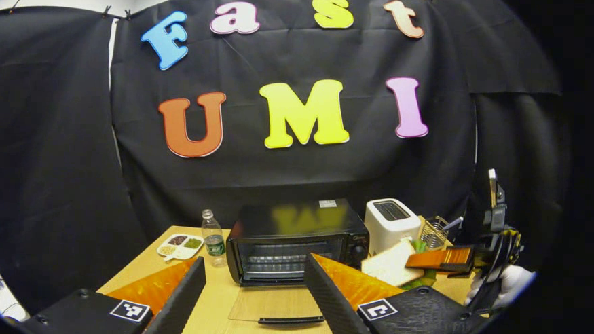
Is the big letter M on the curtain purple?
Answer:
No, it's yellow.
depth from camera for pixel (332,155)
[centimetres] Roughly is fine.
Answer:
86 centimetres
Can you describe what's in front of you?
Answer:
I see a light wooden table holding a black countertop oven, with a plastic bottle and a divided dish of food to its left and a white appliance to its right. Behind it hang black curtains decorated with large colourful letters. My two gripper fingers reach in from the bottom, and another gripper-like device is at the right.
Answer this for the image: the electric oven at (297,240) closer to the camera than pixel (126,82)? Write 1 for yes and 0 for no.
Answer:
1
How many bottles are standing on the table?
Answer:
There is one bottle on the table.
